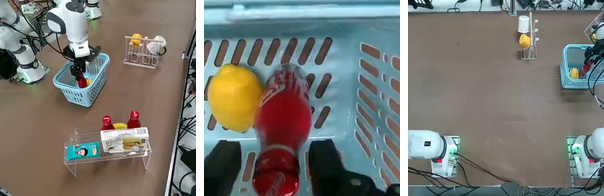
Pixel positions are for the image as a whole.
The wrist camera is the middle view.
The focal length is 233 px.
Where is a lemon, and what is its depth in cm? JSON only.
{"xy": [234, 98], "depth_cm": 25.8}
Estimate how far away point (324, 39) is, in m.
0.291
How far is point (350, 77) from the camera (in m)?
0.304
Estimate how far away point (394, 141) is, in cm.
20.8
